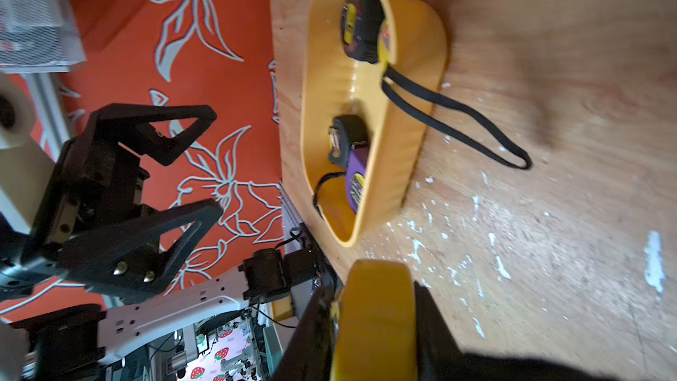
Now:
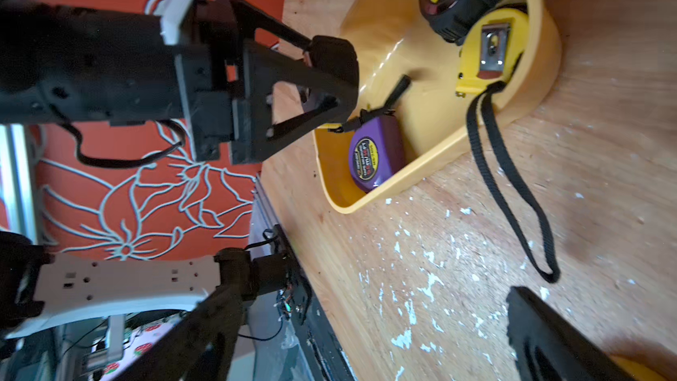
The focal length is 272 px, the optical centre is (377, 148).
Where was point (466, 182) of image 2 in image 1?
[425, 155]
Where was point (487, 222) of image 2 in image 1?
[445, 186]
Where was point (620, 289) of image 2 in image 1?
[540, 222]
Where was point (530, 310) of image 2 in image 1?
on the gripper
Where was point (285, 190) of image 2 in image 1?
[302, 190]
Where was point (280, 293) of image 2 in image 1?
[314, 281]
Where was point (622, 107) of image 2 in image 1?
[519, 65]
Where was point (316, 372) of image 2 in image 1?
hidden
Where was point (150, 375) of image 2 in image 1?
on the gripper
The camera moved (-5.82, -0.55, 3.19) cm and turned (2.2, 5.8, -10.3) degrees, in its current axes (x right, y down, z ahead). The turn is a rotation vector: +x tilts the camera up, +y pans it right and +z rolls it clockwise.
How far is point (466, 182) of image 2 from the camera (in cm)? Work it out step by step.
Same point in image 1: (425, 155)
Lens distortion: small
With the camera's turn undone = (425, 155) rotated by (-2.2, -5.8, 10.3) degrees = (394, 171)
Parallax in x = 394 - 466 = -72 px
Pixels from centre = 394 - 377 = 17 px
Depth = (focal length * move right - pixels from centre * move ahead) / parallax = (272 * (-5.82) - 17 * 3.19) / (-72) = (-1583.04 - 54.23) / (-72) = -1637.27 / (-72) = 22.7 cm
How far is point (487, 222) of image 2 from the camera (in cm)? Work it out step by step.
Same point in image 1: (445, 186)
Lens distortion: small
With the camera's turn undone = (445, 186) rotated by (-2.2, -5.8, 10.3) degrees = (408, 205)
Parallax in x = 408 - 487 = -79 px
Pixels from centre = 408 - 377 = 31 px
Depth = (focal length * move right - pixels from centre * move ahead) / parallax = (272 * (-5.82) - 31 * 3.19) / (-79) = (-1583.04 - 98.89) / (-79) = -1681.93 / (-79) = 21.3 cm
